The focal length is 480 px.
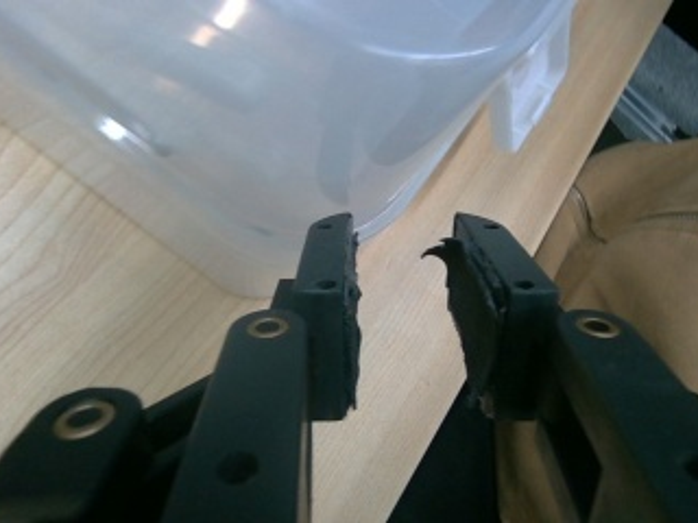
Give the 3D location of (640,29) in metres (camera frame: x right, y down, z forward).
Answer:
(0.222, -0.177, 0.348)

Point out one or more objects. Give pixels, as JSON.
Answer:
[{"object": "box wall", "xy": [267, 112]}]

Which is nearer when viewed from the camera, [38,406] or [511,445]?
[38,406]

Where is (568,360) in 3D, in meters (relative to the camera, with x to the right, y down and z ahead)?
(0.032, 0.015, 0.068)

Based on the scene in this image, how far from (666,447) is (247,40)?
0.838ft

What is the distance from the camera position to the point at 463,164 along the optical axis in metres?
0.277

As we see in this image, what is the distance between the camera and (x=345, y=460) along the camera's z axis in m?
0.221

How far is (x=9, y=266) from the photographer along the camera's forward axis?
0.665ft

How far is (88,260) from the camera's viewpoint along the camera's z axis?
0.211 metres

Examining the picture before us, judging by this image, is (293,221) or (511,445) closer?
(293,221)

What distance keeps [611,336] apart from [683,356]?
0.197m

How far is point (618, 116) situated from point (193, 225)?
4.122 ft

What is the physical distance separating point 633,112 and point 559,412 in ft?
4.501

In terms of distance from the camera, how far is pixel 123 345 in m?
0.207

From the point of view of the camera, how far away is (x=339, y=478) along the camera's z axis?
218 millimetres

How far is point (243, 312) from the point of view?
0.737ft

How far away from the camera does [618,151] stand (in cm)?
34.6
